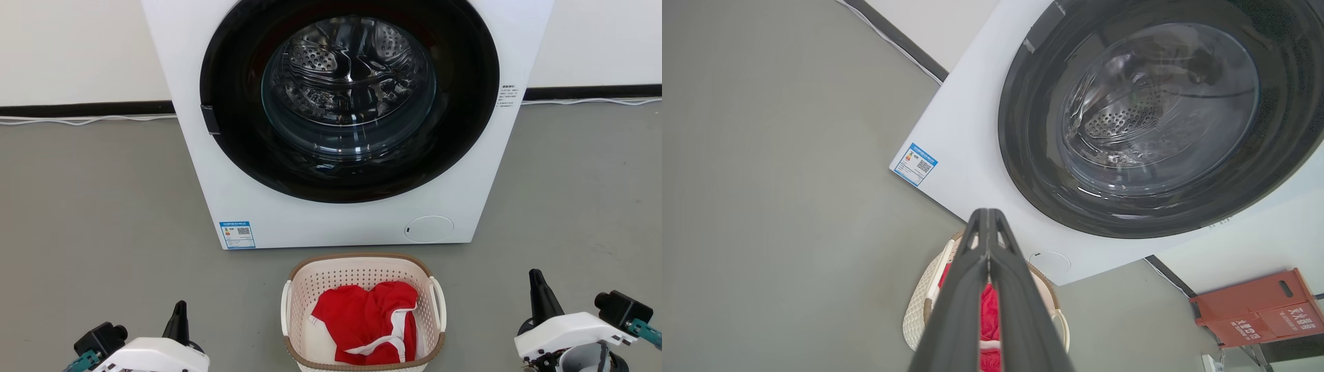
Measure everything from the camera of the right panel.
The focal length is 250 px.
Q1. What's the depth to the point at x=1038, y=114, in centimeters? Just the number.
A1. 44.3

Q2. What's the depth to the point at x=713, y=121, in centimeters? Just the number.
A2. 47.8

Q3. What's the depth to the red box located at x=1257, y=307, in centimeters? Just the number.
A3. 99.3

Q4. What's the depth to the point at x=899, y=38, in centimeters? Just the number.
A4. 101.9

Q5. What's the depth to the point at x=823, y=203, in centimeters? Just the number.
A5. 52.3

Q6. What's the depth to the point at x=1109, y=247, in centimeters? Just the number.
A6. 61.9

